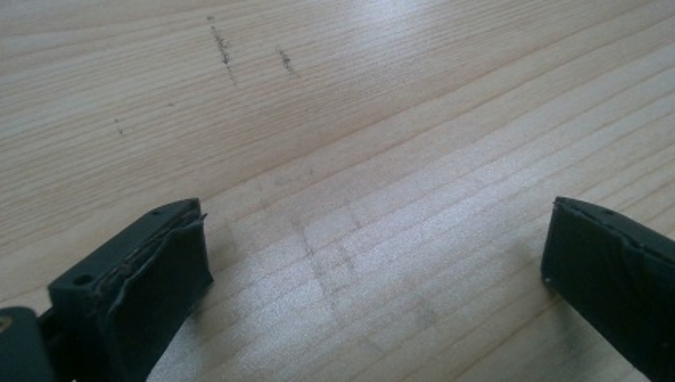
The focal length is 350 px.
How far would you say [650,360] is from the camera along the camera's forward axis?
0.06 metres

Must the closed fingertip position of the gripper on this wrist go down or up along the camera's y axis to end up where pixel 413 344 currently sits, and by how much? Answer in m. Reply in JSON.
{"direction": "down", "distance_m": 0.033}

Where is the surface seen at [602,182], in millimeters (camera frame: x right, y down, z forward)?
(85, -3, 111)

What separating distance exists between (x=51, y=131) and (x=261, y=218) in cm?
8.5

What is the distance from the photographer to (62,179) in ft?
0.37

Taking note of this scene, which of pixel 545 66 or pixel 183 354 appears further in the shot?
pixel 545 66

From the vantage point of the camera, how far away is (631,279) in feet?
0.20

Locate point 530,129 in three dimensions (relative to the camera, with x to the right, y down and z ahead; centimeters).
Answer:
(6.7, -2.2, 12.0)

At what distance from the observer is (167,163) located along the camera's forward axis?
0.378 ft

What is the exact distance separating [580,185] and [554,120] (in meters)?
0.03

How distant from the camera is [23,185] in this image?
0.368 feet

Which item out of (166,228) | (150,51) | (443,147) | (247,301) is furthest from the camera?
(150,51)

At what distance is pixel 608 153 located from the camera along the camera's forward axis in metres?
0.12

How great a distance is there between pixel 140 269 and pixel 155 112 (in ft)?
0.26

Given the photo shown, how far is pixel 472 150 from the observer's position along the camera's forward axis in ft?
0.38

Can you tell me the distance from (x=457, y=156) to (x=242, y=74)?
85mm

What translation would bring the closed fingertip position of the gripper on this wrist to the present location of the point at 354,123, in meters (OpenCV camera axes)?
(-0.004, -0.031, 0.008)

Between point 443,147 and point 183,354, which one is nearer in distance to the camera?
point 183,354

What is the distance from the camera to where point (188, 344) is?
91 millimetres

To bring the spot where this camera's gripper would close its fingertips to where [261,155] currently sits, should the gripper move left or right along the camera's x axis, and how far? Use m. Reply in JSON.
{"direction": "left", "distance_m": 0.035}

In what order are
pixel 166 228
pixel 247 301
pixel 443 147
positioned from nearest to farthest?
pixel 166 228 → pixel 247 301 → pixel 443 147

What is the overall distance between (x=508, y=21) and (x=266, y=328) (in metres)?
0.15

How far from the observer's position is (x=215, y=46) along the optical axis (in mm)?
138

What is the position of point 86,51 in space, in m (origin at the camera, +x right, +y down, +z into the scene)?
(-0.101, -0.056, 0.138)

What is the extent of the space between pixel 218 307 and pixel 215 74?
0.09 m

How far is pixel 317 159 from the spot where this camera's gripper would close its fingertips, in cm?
2.4

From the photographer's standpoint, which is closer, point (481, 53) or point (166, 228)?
point (166, 228)
